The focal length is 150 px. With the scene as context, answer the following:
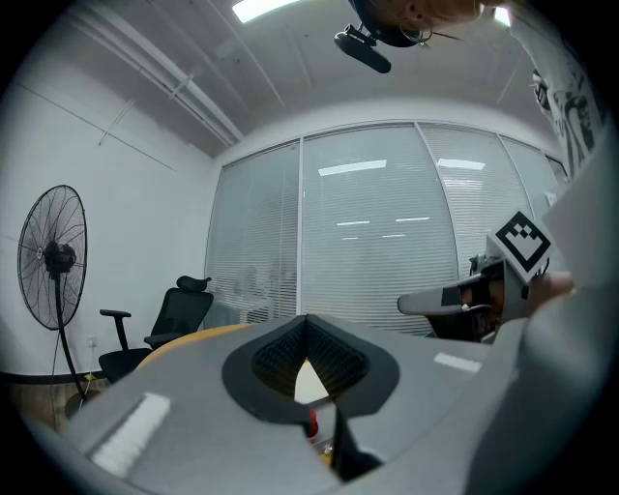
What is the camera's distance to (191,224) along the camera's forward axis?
135.5 centimetres

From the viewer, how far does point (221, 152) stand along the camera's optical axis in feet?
5.535

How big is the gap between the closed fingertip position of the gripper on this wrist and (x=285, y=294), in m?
1.013

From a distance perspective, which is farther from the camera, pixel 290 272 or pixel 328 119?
pixel 328 119

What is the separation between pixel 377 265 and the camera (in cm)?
89.6

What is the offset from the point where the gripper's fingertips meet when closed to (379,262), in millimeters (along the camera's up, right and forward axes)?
(-56, 466, 785)

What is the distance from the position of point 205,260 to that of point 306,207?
121.8 centimetres

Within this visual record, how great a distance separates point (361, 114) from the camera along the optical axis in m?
1.121

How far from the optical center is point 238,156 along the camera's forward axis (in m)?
1.529

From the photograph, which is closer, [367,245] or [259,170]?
[367,245]

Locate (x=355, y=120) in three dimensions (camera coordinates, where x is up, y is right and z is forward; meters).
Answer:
(1.227, 0.471, 1.127)

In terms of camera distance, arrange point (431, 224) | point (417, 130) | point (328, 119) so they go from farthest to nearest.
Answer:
point (328, 119) > point (417, 130) > point (431, 224)

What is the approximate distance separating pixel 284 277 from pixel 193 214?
50.73 inches

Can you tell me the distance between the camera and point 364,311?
868 millimetres

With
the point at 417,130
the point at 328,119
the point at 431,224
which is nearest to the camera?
the point at 431,224

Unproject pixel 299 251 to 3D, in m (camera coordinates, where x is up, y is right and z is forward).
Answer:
(-0.044, -0.056, 1.054)

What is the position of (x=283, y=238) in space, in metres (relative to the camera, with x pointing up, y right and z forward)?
(0.060, -0.184, 1.144)

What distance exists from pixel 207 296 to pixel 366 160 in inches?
66.90

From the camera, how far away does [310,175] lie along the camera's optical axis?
1168mm

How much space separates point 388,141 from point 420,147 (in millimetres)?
281

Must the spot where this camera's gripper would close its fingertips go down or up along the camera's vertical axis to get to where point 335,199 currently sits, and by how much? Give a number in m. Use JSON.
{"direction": "up", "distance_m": 0.404}

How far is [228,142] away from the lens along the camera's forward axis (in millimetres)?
1576

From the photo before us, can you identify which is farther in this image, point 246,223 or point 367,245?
point 246,223

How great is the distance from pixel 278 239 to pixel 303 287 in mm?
431

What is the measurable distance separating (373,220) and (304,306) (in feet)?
2.557

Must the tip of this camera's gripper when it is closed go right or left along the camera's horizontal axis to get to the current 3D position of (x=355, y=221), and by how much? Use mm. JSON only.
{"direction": "right", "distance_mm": 332}

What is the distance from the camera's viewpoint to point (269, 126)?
1.475 metres
